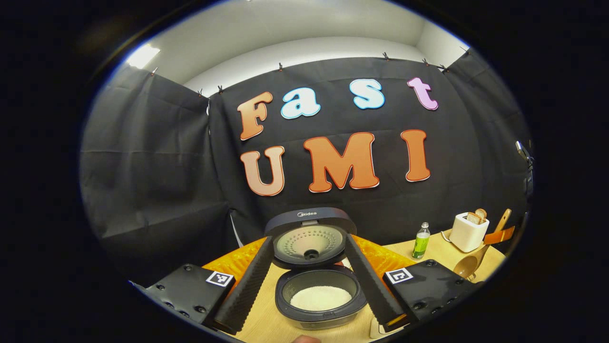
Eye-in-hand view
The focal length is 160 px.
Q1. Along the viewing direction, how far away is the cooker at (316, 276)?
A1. about 13.8 inches

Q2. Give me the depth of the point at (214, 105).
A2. about 38.8 inches

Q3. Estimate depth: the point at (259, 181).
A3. about 35.9 inches

